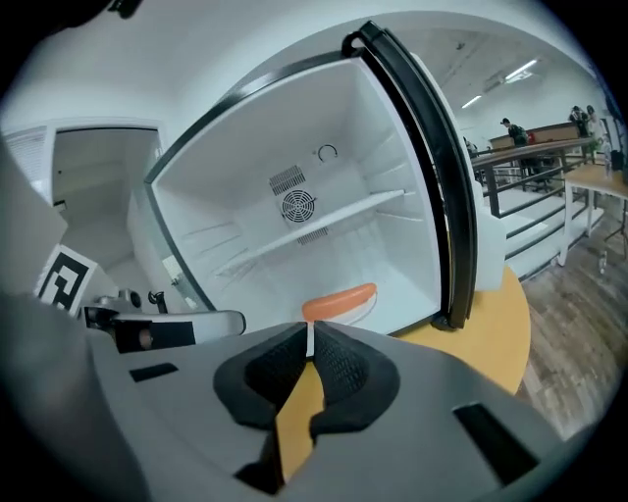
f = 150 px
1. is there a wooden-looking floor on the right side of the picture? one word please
yes
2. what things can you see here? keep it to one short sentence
an open mini fridge with an orange sausage-shaped item inside, a black and grey gripper, a yellow round surface, a black and white marker, railings and some people in the background.
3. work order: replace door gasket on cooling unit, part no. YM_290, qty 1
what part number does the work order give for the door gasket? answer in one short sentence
the part number is YM_290.
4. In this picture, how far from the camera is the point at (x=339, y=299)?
30.2 cm.
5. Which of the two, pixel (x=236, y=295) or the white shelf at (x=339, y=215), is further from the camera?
Pixel (x=236, y=295).
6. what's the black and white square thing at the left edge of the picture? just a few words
a printed square marker tag
